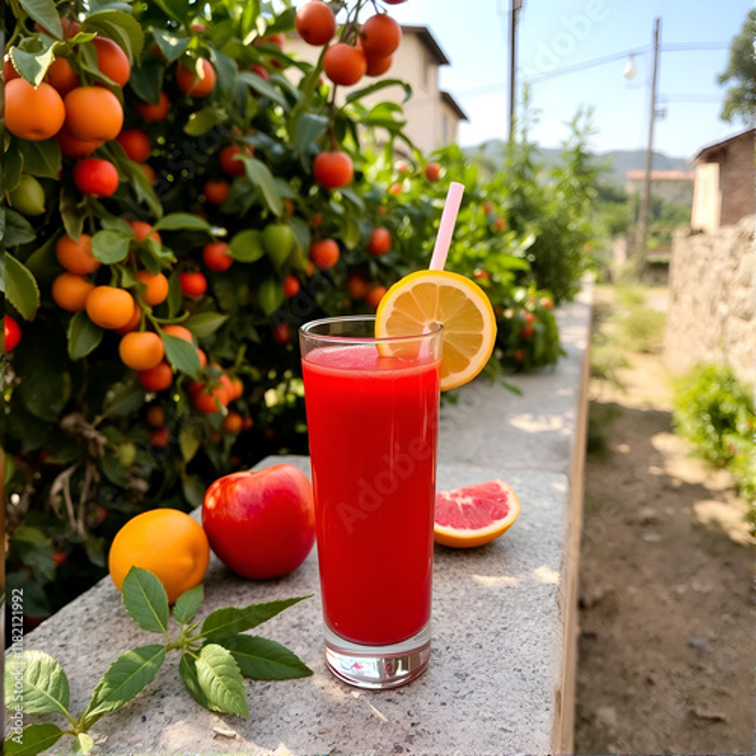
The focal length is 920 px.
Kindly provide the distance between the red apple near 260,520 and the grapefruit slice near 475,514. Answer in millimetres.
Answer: Best guess: 131 mm.
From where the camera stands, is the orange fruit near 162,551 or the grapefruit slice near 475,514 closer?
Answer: It looks like the orange fruit is nearer.
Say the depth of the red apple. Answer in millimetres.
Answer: Its depth is about 484 mm.
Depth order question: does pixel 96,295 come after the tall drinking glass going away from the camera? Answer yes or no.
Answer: Yes.
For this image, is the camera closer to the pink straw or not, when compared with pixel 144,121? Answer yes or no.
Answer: Yes.
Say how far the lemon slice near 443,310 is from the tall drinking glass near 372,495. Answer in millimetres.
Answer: 94 mm
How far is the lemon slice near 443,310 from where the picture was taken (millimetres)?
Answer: It's 437 mm away.
